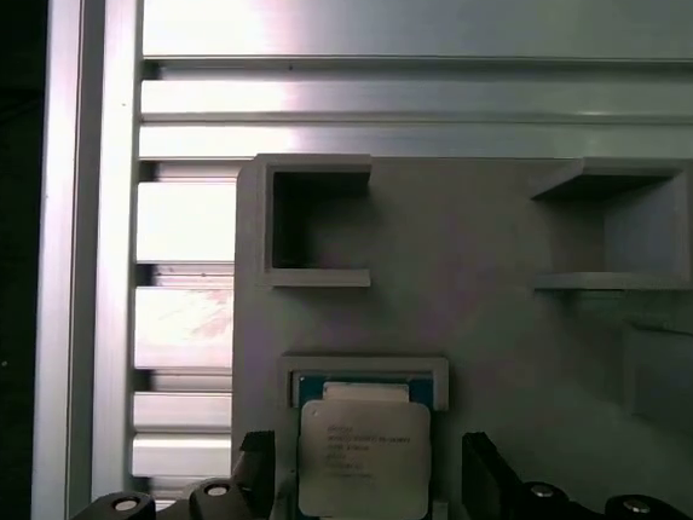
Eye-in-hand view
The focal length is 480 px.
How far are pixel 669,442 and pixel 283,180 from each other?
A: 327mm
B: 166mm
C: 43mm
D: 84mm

B: 166mm

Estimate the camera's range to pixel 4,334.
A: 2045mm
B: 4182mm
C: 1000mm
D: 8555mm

C: 1000mm

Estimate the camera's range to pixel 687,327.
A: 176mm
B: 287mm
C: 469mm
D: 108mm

A: 176mm

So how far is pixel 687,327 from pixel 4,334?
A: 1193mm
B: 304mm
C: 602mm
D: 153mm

A: 1193mm

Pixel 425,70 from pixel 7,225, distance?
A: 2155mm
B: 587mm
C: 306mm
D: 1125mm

D: 1125mm

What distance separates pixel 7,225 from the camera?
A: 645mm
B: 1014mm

B: 1014mm

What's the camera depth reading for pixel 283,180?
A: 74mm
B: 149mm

B: 149mm

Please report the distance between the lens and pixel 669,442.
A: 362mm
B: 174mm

B: 174mm

